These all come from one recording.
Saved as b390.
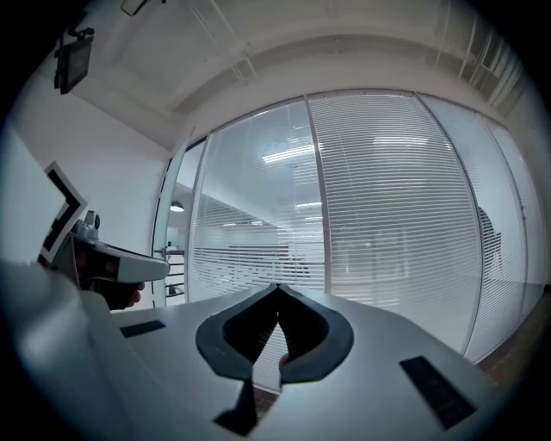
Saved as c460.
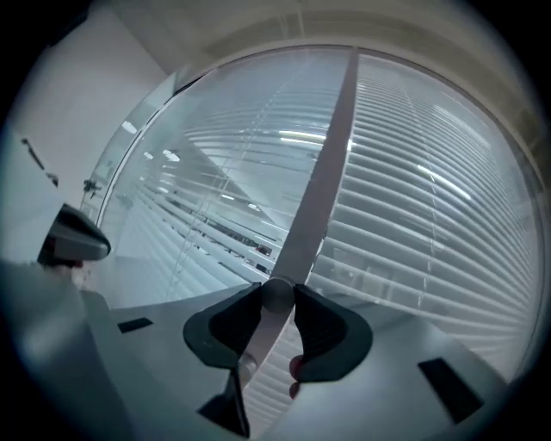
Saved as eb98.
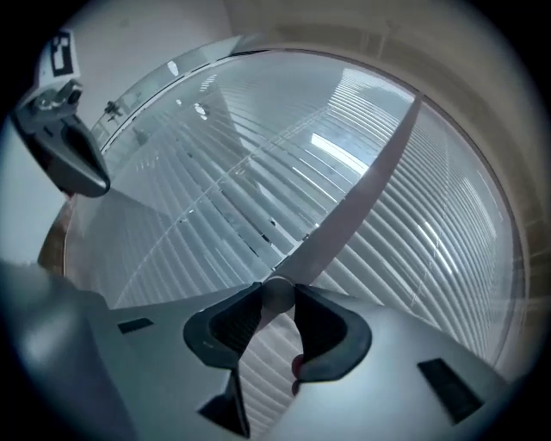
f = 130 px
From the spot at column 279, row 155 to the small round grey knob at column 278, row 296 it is 0.17 metres.
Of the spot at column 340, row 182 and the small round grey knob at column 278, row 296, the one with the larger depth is the spot at column 340, row 182.
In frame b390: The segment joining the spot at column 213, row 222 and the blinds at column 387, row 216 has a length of 1.08 metres.
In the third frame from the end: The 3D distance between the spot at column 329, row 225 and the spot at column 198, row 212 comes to 0.99 metres.
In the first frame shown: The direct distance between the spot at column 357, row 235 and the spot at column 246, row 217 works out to 0.64 metres.
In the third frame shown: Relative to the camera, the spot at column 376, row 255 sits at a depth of 0.11 metres.
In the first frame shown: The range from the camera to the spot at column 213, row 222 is 0.90 metres.
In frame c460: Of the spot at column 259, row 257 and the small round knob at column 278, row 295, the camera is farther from the spot at column 259, row 257.
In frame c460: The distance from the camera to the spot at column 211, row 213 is 0.19 metres.
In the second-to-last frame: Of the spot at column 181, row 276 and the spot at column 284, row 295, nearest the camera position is the spot at column 284, row 295.
